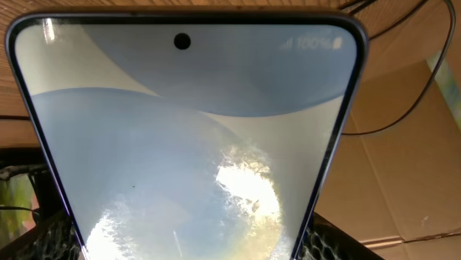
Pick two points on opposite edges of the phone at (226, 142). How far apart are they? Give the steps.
Physical size ≈ 8.0 cm
Opposite edges: (41, 144), (336, 142)
Apparent size = sqrt((336 - 41)^2 + (144 - 142)^2) = 295 px
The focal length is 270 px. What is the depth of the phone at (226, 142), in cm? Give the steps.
Depth = focal length * physical size / apparent size = 270 * 8.0 / 295 = 7.3 cm
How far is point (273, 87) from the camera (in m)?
0.064
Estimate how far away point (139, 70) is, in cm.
6.3
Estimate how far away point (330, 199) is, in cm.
79.7
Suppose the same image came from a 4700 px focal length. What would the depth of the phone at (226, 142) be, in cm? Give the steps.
Depth = focal length * physical size / apparent size = 4700 * 8.0 / 295 = 127.5 cm
